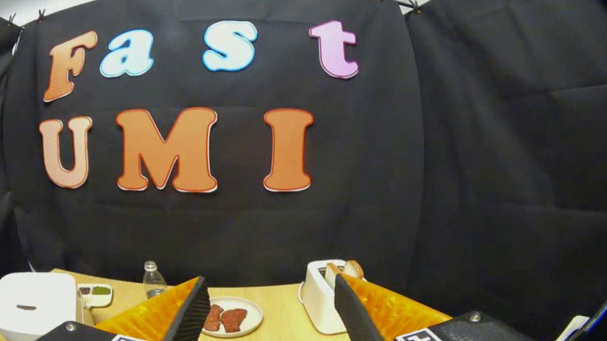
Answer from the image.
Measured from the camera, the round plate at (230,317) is 22.4 inches away.
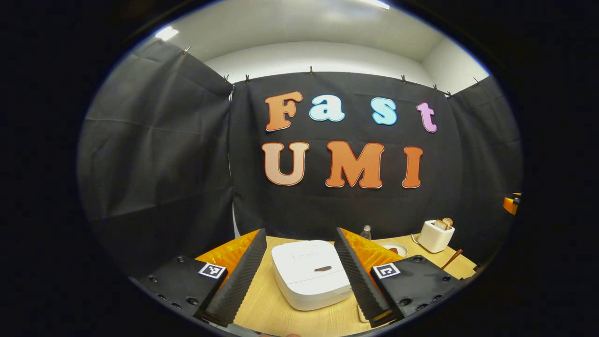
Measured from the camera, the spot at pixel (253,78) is 39.1 inches away.
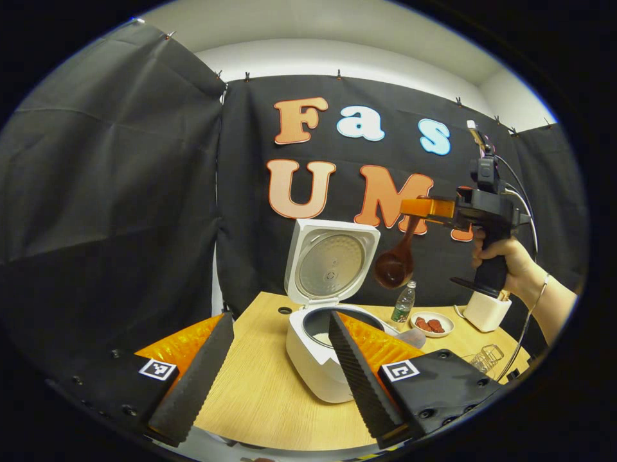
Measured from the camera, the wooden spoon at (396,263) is 14.8 inches away.
